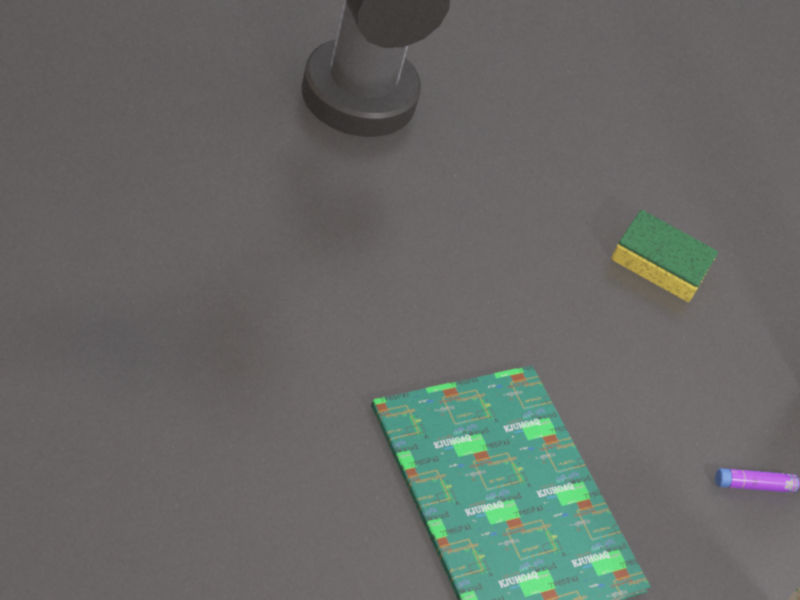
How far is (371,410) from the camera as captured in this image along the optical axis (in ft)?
4.168

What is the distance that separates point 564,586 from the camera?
118.4 centimetres

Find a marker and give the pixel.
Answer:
(757, 480)

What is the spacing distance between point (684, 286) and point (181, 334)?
51.3cm

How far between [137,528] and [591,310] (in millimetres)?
513

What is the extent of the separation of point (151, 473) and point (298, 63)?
557 mm

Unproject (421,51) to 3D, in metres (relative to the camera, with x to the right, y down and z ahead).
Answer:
(0.025, -0.285, 1.605)

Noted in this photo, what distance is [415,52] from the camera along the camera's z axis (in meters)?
1.602

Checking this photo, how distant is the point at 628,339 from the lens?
1389mm

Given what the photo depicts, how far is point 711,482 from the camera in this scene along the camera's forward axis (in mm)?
1298

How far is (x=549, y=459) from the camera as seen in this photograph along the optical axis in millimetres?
1265

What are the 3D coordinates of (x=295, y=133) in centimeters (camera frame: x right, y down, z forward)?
(-11.0, -17.6, 147.8)

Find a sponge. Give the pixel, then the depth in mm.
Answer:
(664, 255), 1432 mm

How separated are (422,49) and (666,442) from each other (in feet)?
1.836

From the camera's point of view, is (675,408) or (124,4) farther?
(124,4)

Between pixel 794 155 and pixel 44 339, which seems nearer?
pixel 44 339

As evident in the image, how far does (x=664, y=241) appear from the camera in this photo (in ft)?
4.740

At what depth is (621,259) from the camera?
144.6cm

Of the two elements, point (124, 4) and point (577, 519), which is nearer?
point (577, 519)
